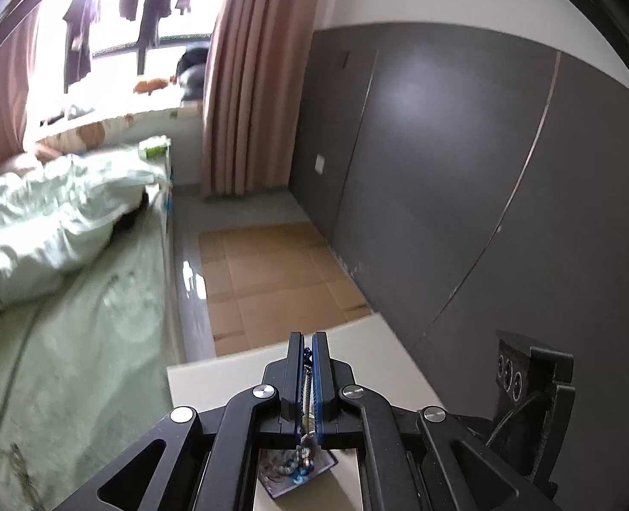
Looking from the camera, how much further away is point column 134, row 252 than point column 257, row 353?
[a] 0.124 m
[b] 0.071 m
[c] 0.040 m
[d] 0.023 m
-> a
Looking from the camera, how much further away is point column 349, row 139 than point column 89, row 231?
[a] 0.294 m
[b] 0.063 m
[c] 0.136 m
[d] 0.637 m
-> d
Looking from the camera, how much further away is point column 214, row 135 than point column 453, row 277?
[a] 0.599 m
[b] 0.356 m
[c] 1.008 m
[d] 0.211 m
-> a
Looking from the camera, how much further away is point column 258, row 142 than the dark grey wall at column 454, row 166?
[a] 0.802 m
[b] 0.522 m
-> a
